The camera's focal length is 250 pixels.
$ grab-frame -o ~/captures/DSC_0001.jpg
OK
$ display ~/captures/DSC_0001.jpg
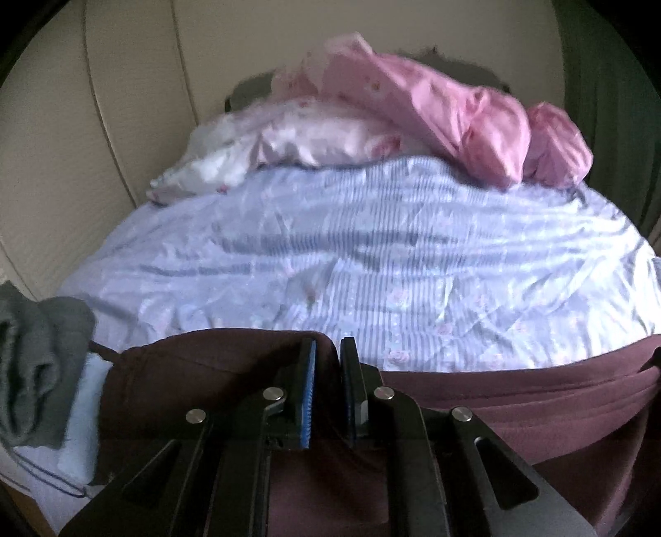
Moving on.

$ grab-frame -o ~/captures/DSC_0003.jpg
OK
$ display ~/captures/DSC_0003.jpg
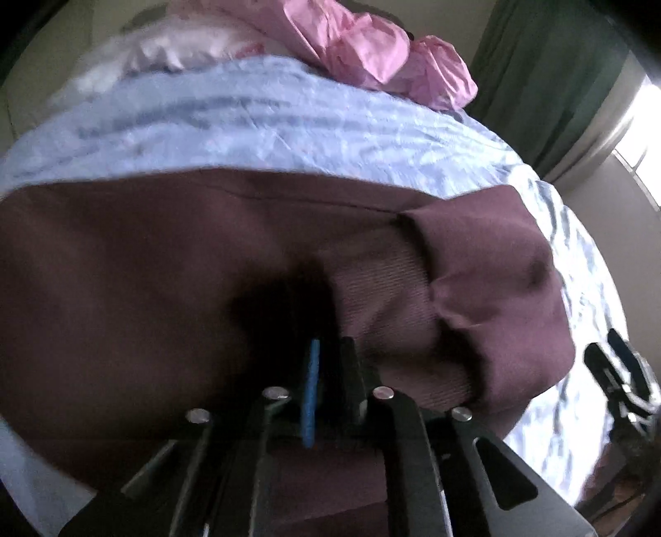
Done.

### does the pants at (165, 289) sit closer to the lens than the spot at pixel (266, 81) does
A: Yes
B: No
A

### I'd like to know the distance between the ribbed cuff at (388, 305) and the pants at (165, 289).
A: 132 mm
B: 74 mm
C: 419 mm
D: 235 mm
A

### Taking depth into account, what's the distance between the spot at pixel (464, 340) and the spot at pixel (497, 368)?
26 mm.

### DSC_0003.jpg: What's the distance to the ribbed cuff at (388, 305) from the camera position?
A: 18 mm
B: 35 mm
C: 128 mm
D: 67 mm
C

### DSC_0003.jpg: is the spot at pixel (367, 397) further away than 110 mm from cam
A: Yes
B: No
B

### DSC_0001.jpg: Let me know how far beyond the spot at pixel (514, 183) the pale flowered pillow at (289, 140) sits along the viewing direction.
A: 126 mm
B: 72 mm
A

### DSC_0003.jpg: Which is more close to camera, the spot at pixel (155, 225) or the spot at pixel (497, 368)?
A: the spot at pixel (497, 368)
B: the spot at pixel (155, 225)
A

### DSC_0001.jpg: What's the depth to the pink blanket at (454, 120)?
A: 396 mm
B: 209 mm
A

